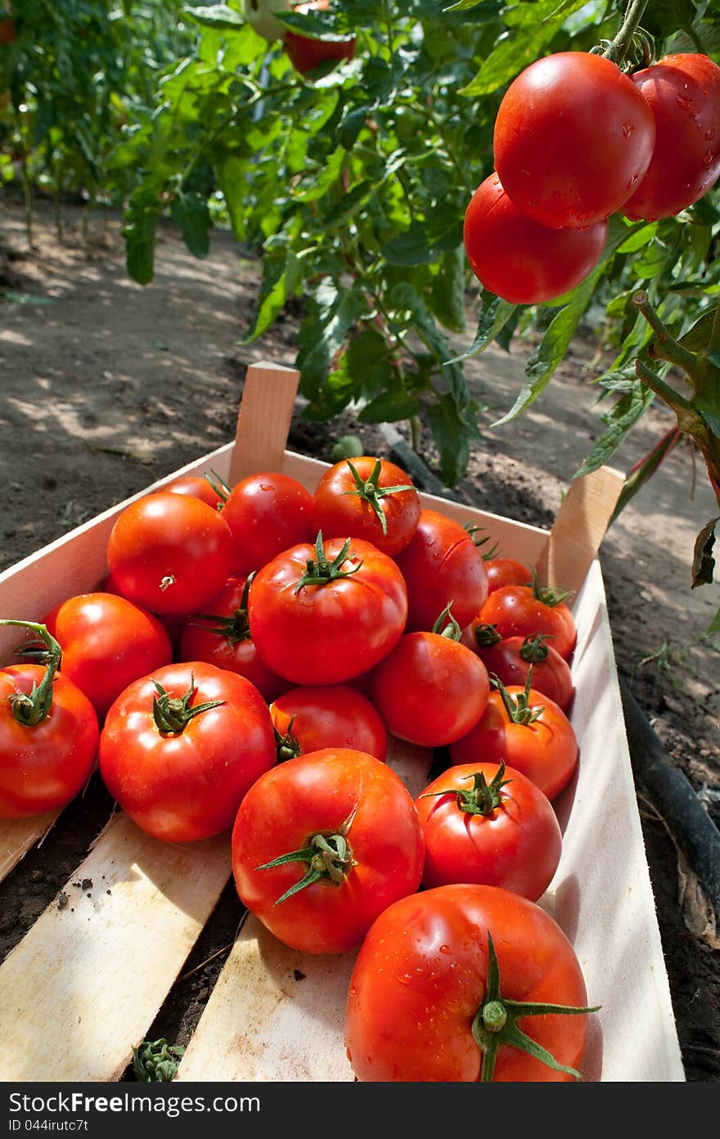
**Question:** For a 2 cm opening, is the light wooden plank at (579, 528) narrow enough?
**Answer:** No

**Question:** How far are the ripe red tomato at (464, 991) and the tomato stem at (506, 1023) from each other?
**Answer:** 1.7 cm

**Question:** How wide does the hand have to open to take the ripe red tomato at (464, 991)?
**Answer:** 8.2 cm

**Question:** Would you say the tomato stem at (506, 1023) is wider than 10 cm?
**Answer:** No

